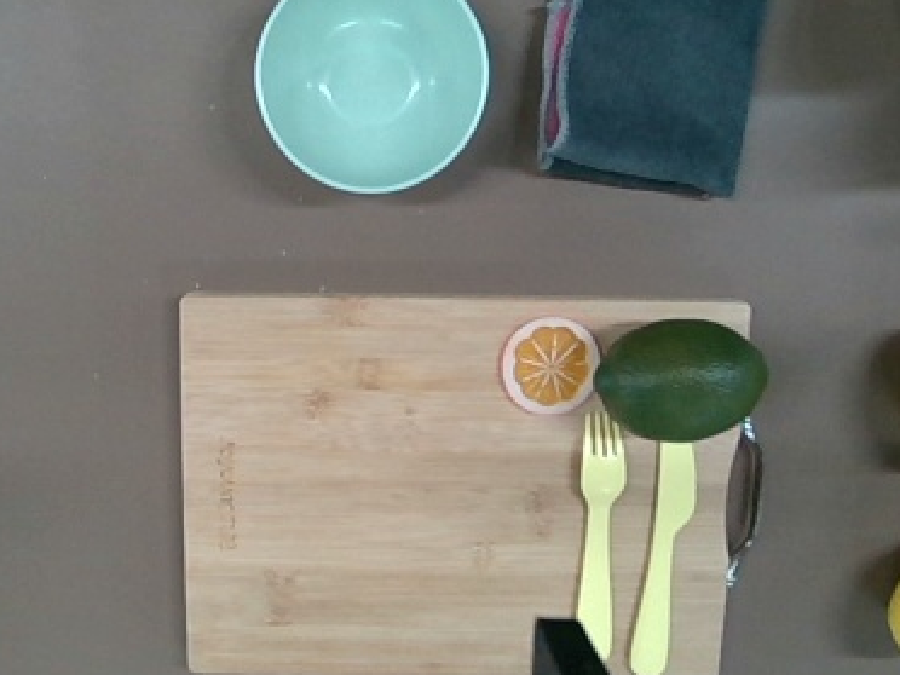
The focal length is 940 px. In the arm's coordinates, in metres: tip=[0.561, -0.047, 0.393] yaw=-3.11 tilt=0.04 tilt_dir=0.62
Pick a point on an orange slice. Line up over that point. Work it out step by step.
Orange slice: at (550, 356)
Where the gripper would land: (323, 310)
Gap right in the picture ≈ 0.131 m
Gap up in the picture ≈ -0.028 m
Picture right, in the arm's axes = (cos(yaw), sin(yaw)) = (cos(-3.11), sin(-3.11)) = (-1.000, -0.032)
Picture up, in the arm's axes = (-sin(yaw), cos(yaw)) = (0.032, -1.000)
Move = gap right * picture right + gap up * picture up = 0.131 * (-1.000, -0.032) + (-0.028) * (0.032, -1.000) = (-0.132, 0.024) m
New position = tip + move = (0.561, -0.047) + (-0.132, 0.024) = (0.429, -0.023) m
Length of the move = sqrt((-0.132)^2 + 0.024^2) = 0.134 m
Lined up before moving (within 0.02 m)? 0.134 >= 0.02, so no
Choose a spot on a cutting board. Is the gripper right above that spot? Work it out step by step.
Cutting board: at (383, 518)
Where the gripper would land: (323, 310)
Gap right in the picture ≈ 0.034 m
Gap up in the picture ≈ -0.127 m
Picture right, in the arm's axes = (cos(yaw), sin(yaw)) = (cos(-3.11), sin(-3.11)) = (-1.000, -0.032)
Picture up, in the arm's axes = (-sin(yaw), cos(yaw)) = (0.032, -1.000)
Move = gap right * picture right + gap up * picture up = 0.034 * (-1.000, -0.032) + (-0.127) * (0.032, -1.000) = (-0.038, 0.126) m
New position = tip + move = (0.561, -0.047) + (-0.038, 0.126) = (0.523, 0.079) m
Length of the move = sqrt((-0.038)^2 + 0.126^2) = 0.132 m
Lined up (within 0.02 m)? 0.132 >= 0.02, so no
